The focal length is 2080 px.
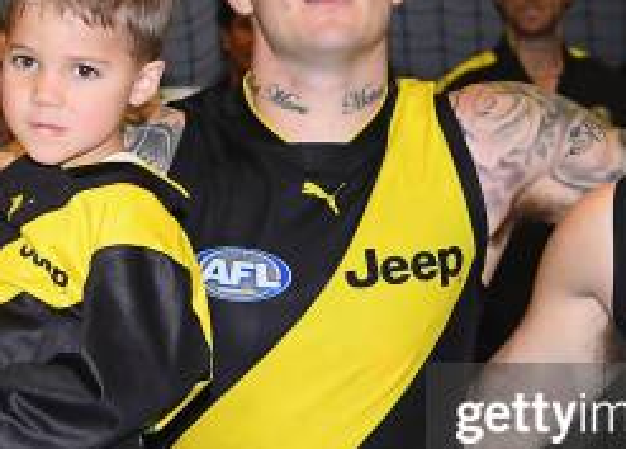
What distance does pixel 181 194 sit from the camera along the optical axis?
3479mm

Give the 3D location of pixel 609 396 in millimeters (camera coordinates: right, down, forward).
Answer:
(568, 330, 3996)

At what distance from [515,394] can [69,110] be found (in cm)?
112

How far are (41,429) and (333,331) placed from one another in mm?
798

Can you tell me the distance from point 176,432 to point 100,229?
27.2 inches

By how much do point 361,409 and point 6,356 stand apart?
2.62ft

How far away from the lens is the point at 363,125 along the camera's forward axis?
13.1 feet

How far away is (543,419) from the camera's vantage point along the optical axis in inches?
161

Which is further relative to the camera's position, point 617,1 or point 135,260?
point 617,1

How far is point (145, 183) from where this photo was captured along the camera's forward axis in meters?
3.40

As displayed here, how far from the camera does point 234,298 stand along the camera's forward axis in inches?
150

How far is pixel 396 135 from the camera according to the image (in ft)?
13.1

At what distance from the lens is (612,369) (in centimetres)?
399

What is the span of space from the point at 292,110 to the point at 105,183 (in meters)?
0.77

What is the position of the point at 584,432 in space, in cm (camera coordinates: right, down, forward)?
(55, 42, 422)

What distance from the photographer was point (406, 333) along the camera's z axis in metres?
3.82

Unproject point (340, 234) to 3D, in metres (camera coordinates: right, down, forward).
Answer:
(0.05, 0.02, 3.86)

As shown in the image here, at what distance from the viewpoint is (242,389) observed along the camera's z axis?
3.79 metres

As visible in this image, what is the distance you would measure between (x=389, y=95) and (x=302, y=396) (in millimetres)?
664

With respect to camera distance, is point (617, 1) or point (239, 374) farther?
point (617, 1)
